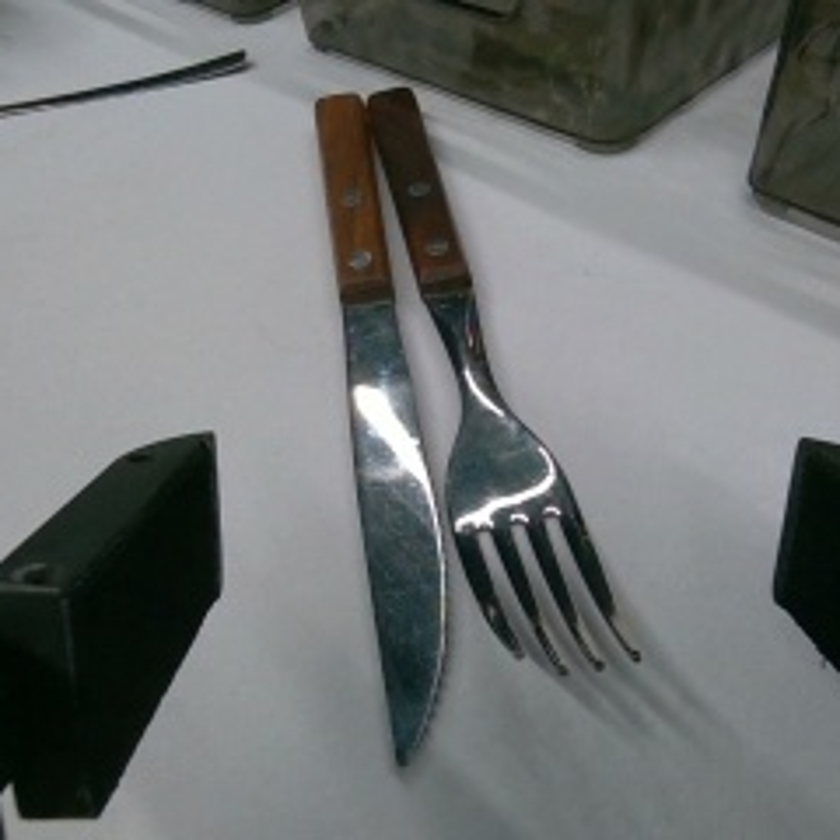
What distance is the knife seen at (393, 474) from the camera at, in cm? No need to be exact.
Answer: Approximately 15 centimetres.
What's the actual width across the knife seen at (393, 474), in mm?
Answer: Probably around 14 millimetres.
